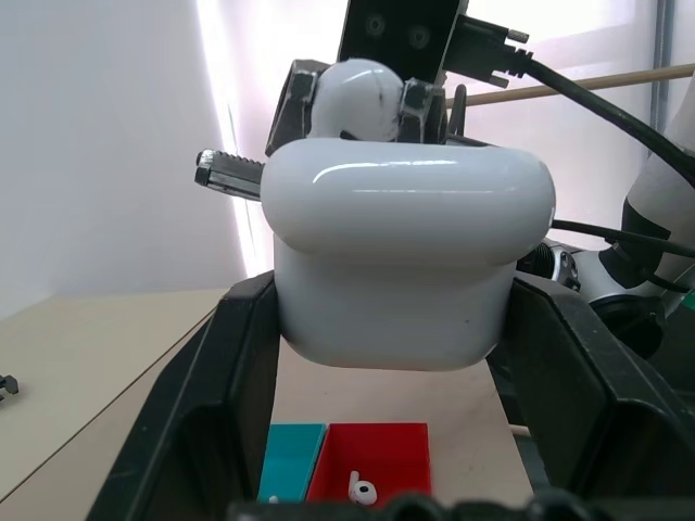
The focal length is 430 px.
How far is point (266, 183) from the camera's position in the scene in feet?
0.241

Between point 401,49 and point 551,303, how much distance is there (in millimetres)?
121

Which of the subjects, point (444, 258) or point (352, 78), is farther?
point (352, 78)

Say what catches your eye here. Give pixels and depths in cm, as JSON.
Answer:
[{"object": "white case", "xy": [405, 257], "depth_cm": 7.5}]

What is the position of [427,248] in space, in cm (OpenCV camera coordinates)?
(1.4, -0.3, 7.3)

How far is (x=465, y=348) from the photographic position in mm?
88

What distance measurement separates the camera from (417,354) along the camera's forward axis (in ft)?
0.297

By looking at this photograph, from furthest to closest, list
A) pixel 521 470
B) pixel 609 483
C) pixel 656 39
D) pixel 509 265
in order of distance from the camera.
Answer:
pixel 656 39 → pixel 521 470 → pixel 509 265 → pixel 609 483

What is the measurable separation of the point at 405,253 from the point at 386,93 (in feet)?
0.207

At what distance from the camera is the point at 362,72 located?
0.115 metres

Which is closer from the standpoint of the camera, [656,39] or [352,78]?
[352,78]

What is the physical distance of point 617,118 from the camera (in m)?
0.172

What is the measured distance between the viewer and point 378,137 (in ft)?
0.395

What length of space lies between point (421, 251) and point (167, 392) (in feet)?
0.150

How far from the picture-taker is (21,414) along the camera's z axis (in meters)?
0.419

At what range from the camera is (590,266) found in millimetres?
300

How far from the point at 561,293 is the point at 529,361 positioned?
0.014 metres

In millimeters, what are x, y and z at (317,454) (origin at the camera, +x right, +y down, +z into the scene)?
(-20, 127, 284)
